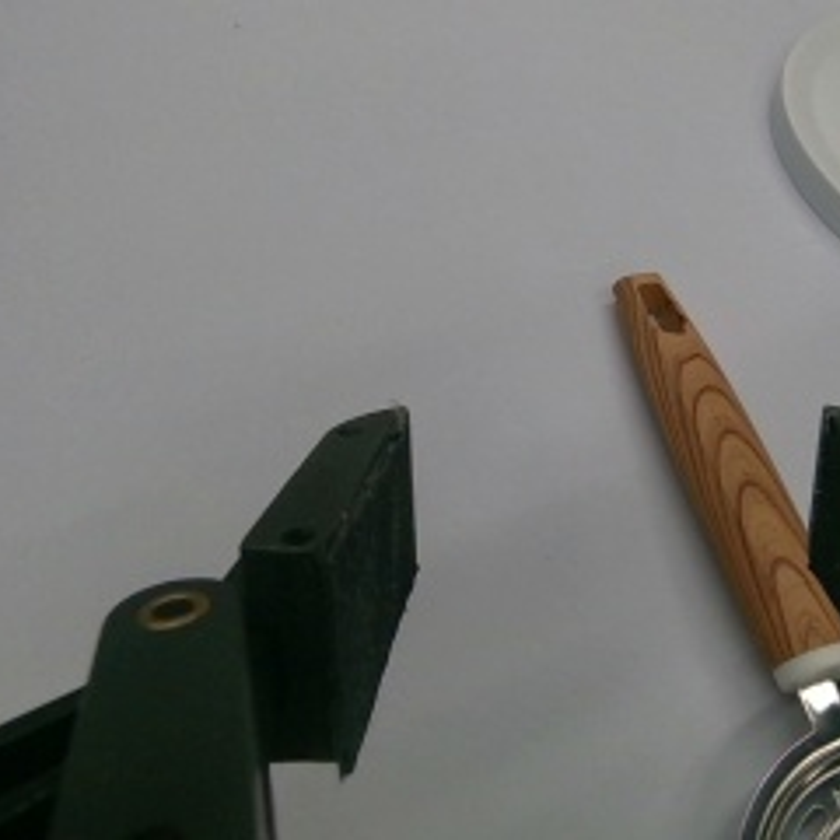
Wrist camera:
Does the handle seen at (740, 498) stretch wider than 3.7 centimeters?
Answer:
no
How far away from the viewer does the handle seen at (740, 498) sit? Round it.
Answer:
17 centimeters, roughly.
